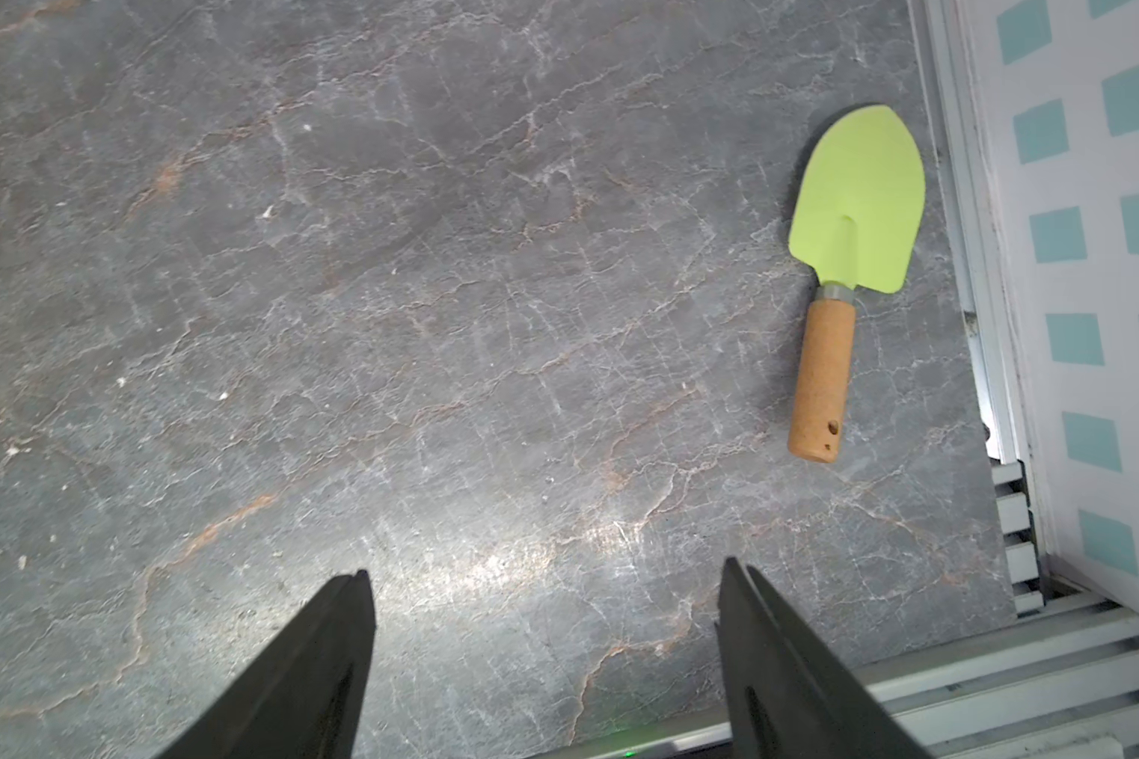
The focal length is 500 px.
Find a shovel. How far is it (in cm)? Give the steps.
Position in the image: (863, 185)
Edge pixels: (793, 452), (886, 107)
Apparent span = sqrt((886 - 793)**2 + (452 - 107)**2) = 357 px
Actual span ~ 19.1 cm
Distance from the camera = focal length * actual span / apparent span = 500 * 19.1 / 357 = 26.8 cm
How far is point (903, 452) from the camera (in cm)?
29.3
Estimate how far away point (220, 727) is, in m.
0.062
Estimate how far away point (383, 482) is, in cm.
27.5
